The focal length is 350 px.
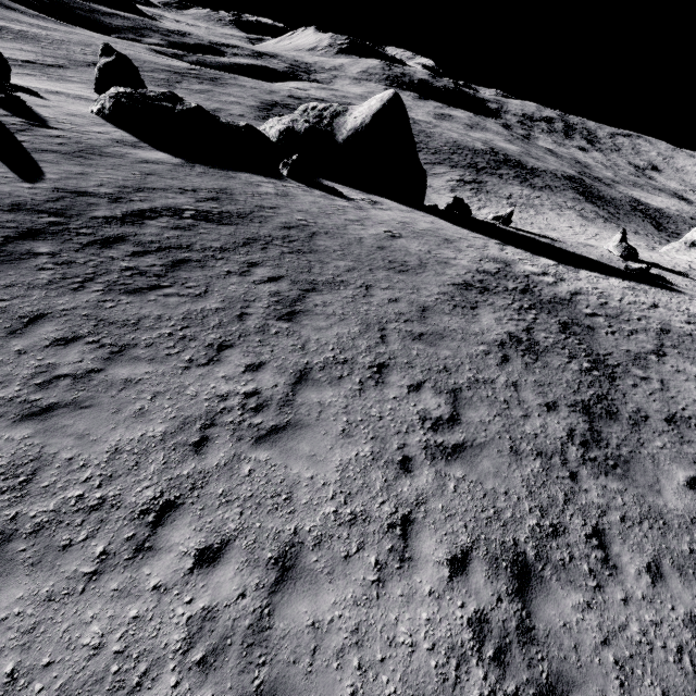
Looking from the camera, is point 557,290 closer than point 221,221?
No

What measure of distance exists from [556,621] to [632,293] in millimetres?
19329

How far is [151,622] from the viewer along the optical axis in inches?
180

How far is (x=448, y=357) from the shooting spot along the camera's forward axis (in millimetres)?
10484

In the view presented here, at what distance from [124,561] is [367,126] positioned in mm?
28140

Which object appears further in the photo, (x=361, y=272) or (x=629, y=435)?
(x=361, y=272)

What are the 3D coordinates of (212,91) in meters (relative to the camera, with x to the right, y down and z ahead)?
(-21.31, -40.32, 54.78)

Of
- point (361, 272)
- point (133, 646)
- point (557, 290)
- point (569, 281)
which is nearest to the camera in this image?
point (133, 646)

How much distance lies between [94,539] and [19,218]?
1073cm

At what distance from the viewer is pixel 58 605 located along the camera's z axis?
177 inches

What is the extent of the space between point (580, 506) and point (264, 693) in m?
6.88

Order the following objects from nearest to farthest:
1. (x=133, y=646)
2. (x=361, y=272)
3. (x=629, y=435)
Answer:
1. (x=133, y=646)
2. (x=629, y=435)
3. (x=361, y=272)

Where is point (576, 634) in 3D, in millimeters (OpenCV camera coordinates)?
(3680, 4606, 5594)

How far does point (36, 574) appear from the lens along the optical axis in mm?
4688

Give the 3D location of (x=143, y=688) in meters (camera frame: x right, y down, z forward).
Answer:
(-2.43, 4.04, 4.12)

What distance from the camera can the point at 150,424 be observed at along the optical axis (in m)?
6.70

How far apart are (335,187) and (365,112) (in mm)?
8004

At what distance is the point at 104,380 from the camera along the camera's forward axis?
23.7 ft

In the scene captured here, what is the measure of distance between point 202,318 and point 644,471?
11968 mm

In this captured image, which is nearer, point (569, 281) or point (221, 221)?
point (221, 221)

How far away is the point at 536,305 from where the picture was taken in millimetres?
14789

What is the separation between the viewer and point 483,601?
565 cm

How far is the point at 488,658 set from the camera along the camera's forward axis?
16.7 ft
